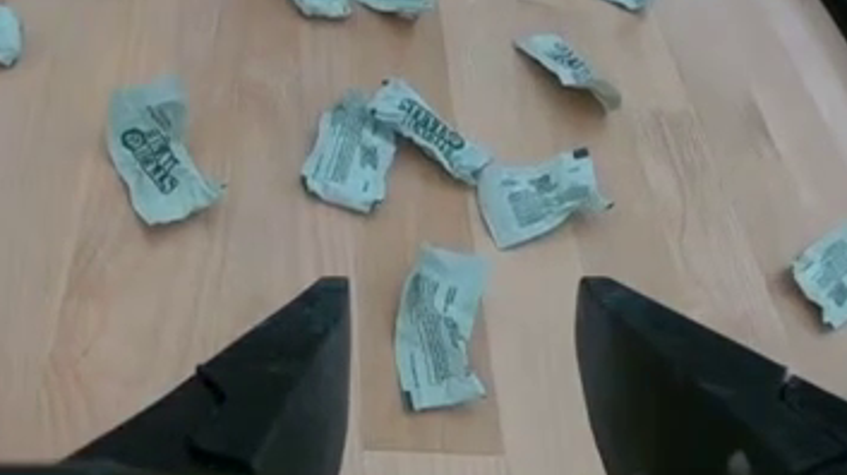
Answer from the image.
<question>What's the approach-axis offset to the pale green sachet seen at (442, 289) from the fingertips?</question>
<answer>14.3 cm</answer>
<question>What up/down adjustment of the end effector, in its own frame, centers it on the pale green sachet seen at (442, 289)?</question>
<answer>down 7.6 cm</answer>
